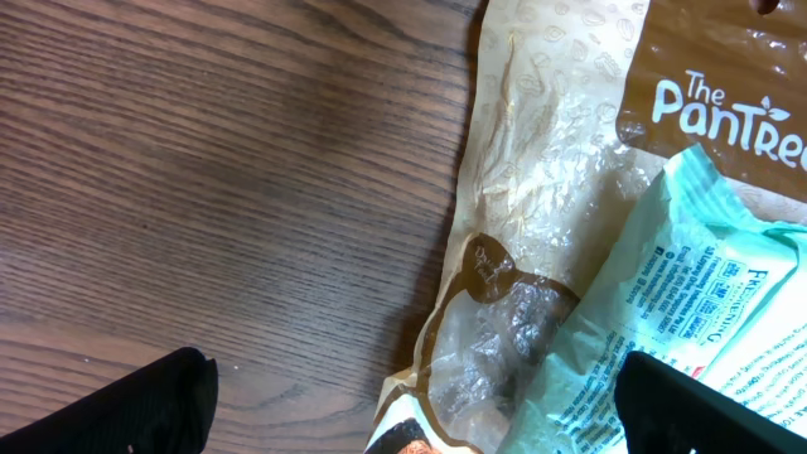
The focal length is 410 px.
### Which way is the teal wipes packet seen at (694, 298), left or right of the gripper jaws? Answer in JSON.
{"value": "right"}

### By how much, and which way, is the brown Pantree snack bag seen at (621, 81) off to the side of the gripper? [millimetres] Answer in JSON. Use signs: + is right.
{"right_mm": 61}

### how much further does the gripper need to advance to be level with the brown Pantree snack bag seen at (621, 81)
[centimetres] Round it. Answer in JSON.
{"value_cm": 5}

